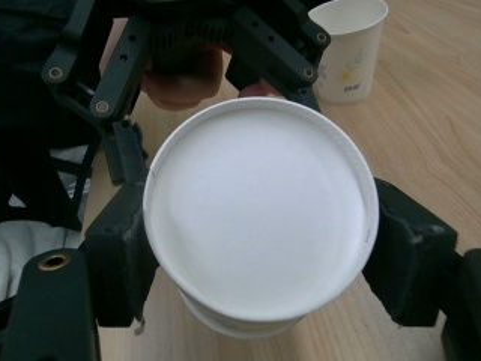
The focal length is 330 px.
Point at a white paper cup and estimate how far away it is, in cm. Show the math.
Position in the image: (262, 203)
Edges: (197, 113), (323, 304)
Apparent size = √((323 − 197)² + (304 − 113)²) = 229 px
Real size ≈ 5.4 cm
Depth = focal length × real size ÷ apparent size = 330 × 5.4 ÷ 229 = 7.8 cm
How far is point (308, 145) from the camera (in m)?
0.085
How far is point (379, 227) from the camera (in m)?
0.082
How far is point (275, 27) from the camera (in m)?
0.161
